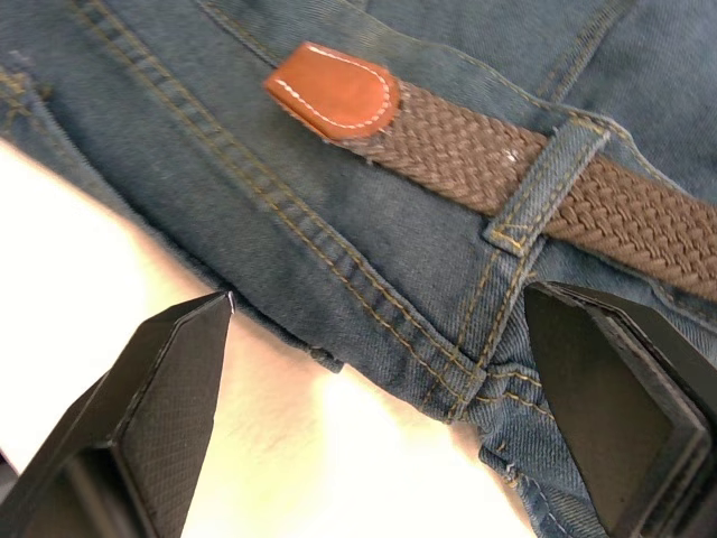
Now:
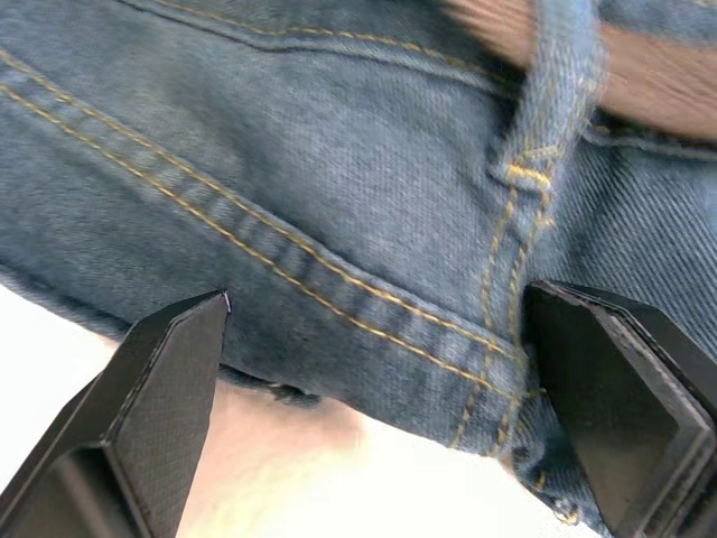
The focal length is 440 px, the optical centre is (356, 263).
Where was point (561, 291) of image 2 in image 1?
on the gripper
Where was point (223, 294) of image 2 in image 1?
on the gripper
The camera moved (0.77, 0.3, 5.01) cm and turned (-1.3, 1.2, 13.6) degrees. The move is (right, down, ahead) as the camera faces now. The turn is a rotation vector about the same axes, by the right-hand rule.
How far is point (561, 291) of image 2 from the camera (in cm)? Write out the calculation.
Same point in image 1: it moves with the camera, so can't triangulate
Depth ≈ 8.7 cm
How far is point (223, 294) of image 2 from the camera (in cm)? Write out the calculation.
Same point in image 1: it moves with the camera, so can't triangulate
Depth ≈ 9.6 cm
